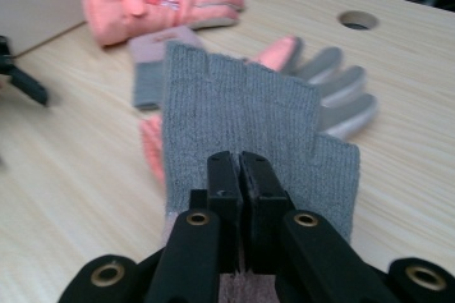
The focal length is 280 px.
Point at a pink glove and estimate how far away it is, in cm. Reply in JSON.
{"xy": [123, 19], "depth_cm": 33.1}
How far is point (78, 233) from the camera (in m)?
0.207
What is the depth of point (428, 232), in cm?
19.2
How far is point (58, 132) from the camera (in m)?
0.269
